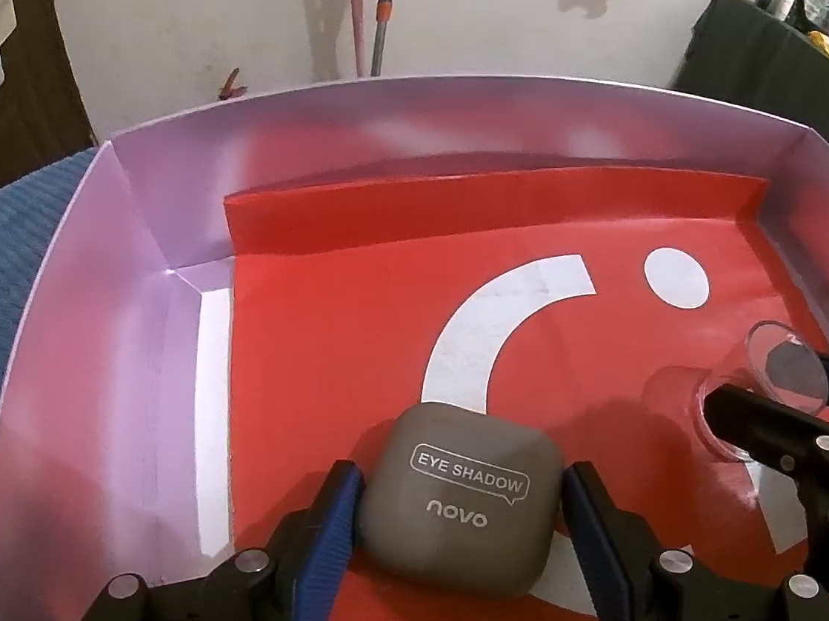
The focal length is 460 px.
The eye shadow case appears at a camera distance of 10.6 centimeters.
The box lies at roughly 10.2 centimeters from the camera.
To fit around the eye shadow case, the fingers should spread 4.9 centimeters.
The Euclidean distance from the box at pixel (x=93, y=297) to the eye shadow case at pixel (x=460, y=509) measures 12.0 centimeters.
